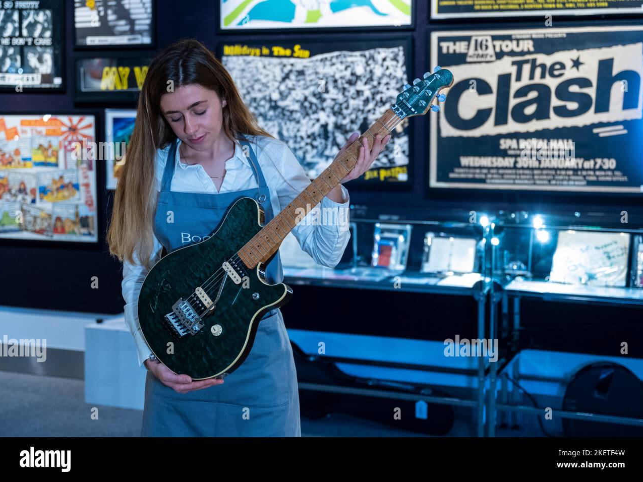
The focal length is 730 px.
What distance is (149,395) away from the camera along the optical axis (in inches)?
69.3

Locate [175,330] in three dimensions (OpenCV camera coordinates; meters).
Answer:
(-0.34, 0.21, 1.73)

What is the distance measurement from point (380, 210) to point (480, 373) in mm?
1021

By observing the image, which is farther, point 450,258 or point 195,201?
point 450,258

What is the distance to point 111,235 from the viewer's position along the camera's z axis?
1.80 metres

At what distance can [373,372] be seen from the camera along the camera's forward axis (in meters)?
4.05

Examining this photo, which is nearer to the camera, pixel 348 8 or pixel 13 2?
pixel 348 8

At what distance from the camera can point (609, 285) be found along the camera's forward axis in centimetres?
323

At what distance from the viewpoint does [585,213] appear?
3.51 meters

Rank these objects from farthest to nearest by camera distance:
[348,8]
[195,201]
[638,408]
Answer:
[348,8], [638,408], [195,201]

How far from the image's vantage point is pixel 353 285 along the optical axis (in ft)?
11.3

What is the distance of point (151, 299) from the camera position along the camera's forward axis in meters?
1.75

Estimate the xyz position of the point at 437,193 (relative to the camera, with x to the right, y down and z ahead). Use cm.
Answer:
(61, -25, 380)

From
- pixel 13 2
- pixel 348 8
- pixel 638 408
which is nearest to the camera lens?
pixel 638 408

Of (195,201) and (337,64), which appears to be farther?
(337,64)

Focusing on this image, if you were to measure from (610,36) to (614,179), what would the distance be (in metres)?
0.67

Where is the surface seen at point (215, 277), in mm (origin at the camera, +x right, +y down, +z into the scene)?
(-250, 86, 1719)

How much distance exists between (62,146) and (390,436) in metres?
2.69

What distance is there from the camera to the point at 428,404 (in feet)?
11.9

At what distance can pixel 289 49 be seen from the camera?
3.97 meters

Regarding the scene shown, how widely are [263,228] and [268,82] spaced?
250 centimetres

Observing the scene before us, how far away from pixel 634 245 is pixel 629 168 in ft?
1.48

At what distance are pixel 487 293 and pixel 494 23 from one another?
4.41ft
